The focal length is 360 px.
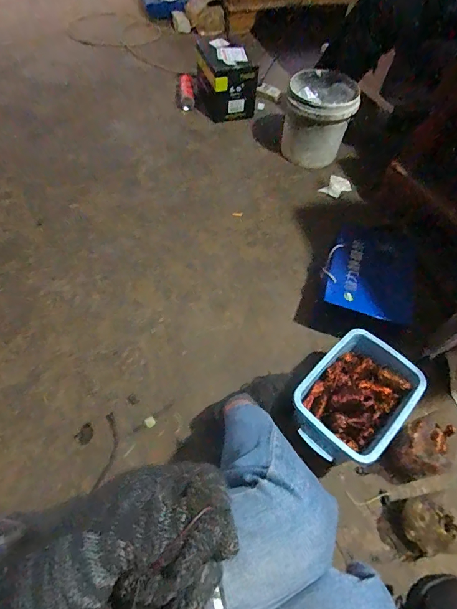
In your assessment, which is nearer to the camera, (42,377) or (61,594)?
(61,594)

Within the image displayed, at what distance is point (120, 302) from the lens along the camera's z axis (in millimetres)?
1026

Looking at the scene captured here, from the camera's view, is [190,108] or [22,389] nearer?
[22,389]

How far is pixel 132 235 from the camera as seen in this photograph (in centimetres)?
119.2

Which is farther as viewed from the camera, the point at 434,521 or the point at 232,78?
the point at 232,78

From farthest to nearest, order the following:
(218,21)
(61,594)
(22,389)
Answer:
(218,21), (22,389), (61,594)

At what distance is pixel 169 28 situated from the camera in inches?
78.18

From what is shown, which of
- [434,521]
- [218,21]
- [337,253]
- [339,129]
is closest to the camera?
[434,521]

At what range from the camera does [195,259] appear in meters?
1.14

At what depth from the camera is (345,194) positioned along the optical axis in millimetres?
1321

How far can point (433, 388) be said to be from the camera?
2.986ft

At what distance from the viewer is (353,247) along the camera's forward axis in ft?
3.27

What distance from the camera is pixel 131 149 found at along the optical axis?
4.741 feet

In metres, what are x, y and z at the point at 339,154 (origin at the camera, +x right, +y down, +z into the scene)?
(0.437, -0.592, 1.415)

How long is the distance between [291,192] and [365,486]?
39.22 inches

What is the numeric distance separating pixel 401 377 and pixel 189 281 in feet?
2.03

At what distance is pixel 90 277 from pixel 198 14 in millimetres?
1806

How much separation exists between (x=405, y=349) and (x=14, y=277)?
1.12 m

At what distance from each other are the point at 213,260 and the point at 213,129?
726 millimetres

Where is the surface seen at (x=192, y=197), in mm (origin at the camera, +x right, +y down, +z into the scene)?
(-133, -399, 1331)

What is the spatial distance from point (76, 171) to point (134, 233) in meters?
0.44

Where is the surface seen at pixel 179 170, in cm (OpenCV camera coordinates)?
(-19.5, -52.8, 140.8)

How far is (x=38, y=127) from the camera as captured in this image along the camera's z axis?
1.44 metres
